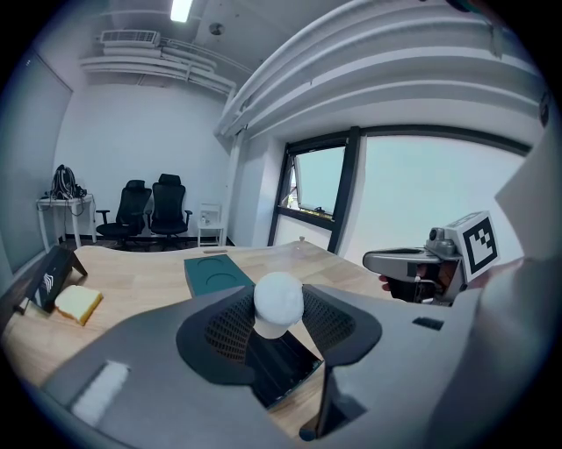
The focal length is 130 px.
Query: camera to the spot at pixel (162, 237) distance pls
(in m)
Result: 1.82
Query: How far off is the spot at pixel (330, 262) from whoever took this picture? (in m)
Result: 0.72
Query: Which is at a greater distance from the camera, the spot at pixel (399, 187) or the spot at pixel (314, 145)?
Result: spot at pixel (314, 145)
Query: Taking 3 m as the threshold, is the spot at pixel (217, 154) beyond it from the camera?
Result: Nope.
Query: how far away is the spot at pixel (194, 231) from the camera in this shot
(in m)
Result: 2.21
